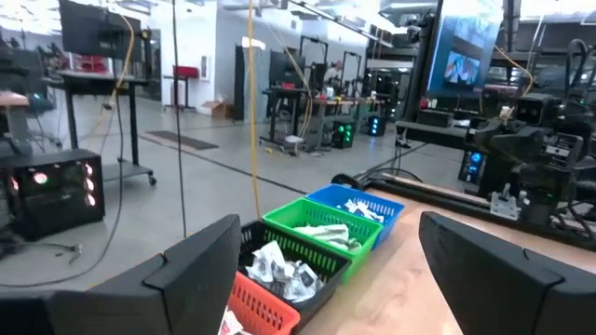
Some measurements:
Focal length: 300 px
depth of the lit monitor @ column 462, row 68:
49.4 in
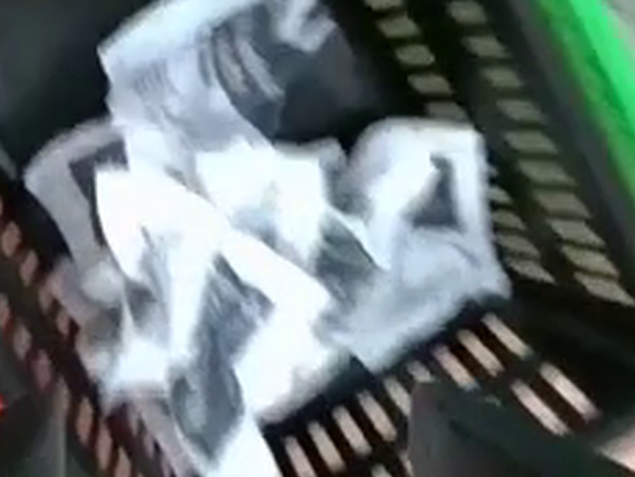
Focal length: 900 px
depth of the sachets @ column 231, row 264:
6.0 in
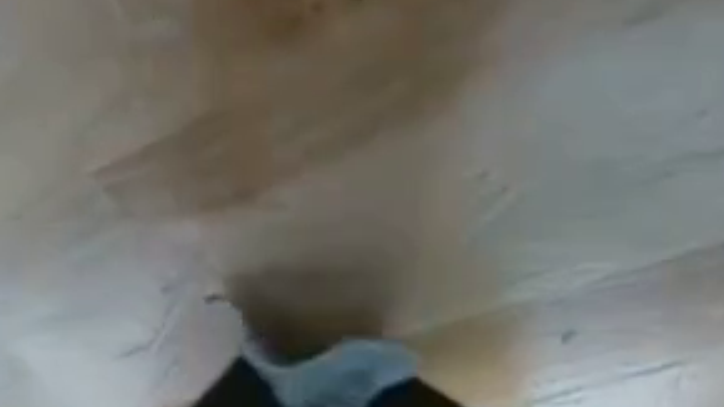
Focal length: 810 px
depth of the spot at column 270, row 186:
2.9 in
